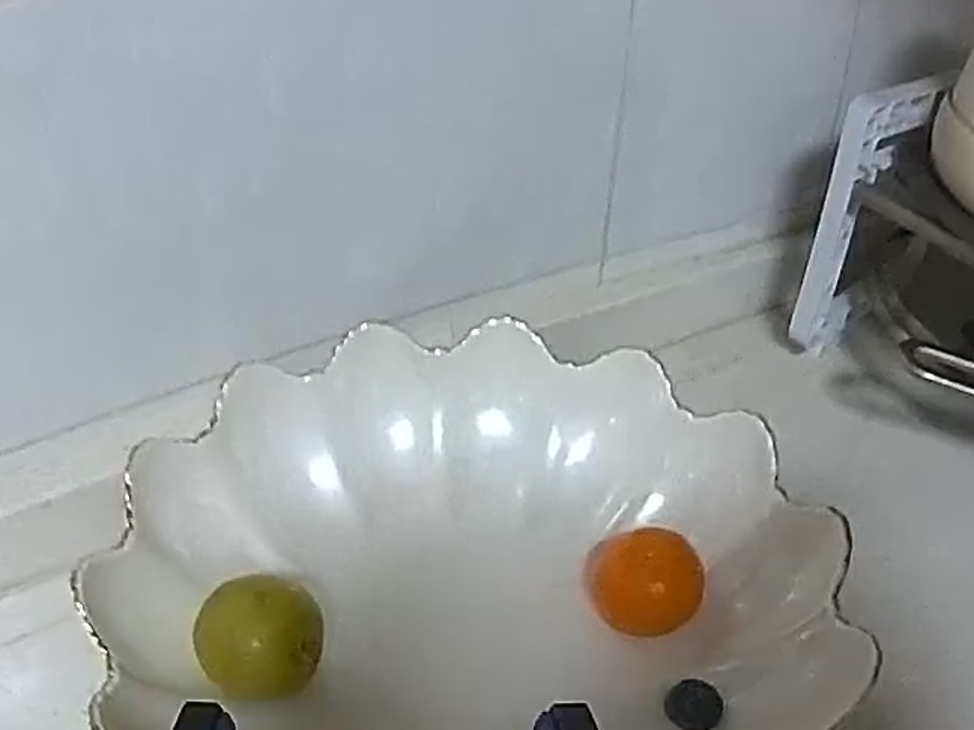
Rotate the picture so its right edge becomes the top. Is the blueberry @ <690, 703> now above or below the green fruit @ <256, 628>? above
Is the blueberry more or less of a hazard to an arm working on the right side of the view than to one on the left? more
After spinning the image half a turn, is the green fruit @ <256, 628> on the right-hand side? yes
